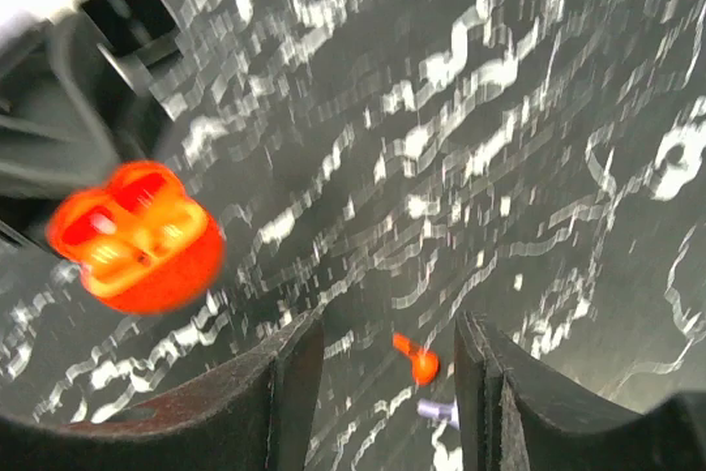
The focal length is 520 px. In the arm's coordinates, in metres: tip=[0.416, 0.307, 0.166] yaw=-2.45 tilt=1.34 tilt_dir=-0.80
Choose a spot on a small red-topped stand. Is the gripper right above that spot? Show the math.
Small red-topped stand: pixel (146, 244)
Going straight down, the gripper lands at: (483, 404)
Error right in the image ≈ -0.092 m
Error up in the image ≈ 0.037 m
Image right, in the arm's axes = (cos(yaw), sin(yaw)) = (cos(-2.45), sin(-2.45)) = (-0.770, -0.638)
Image up, in the arm's axes = (-sin(yaw), cos(yaw)) = (0.638, -0.770)
Move = error right × image right + error up × image up = -0.092 × (-0.770, -0.638) + 0.037 × (0.638, -0.770) = (0.094, 0.030) m
Goal = tip + move = (0.416, 0.307) + (0.094, 0.030) = (0.510, 0.337) m
Length of the move = √(0.094² + 0.030²) = 0.099 m
Lined up (within 0.02 m)? 0.099 ≥ 0.02, so no
